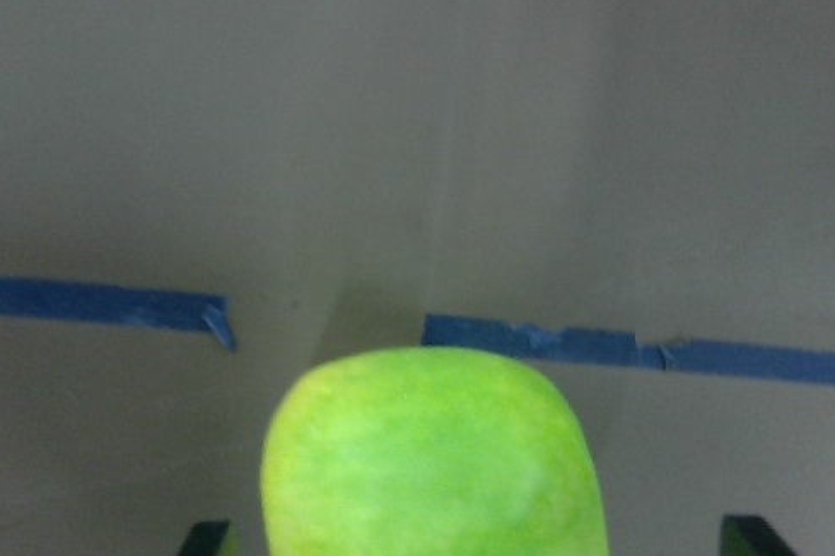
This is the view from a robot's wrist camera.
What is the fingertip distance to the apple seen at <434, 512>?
0.011 m
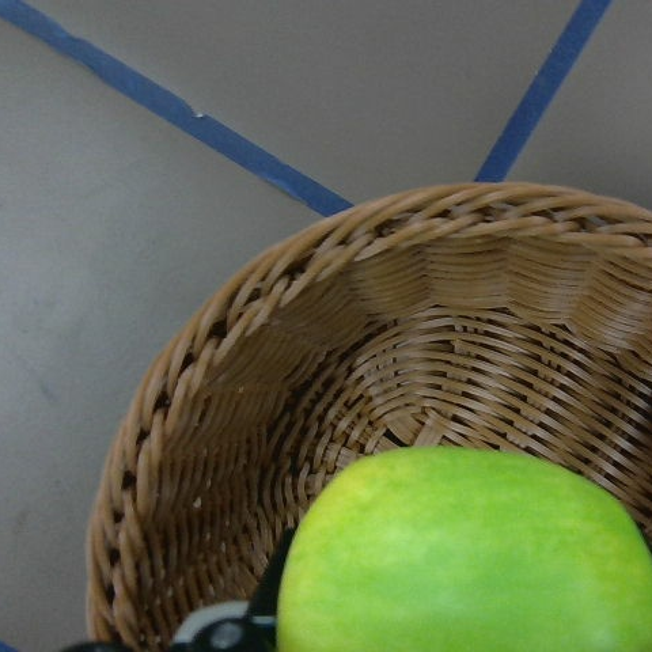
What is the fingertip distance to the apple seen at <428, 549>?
0.024 m
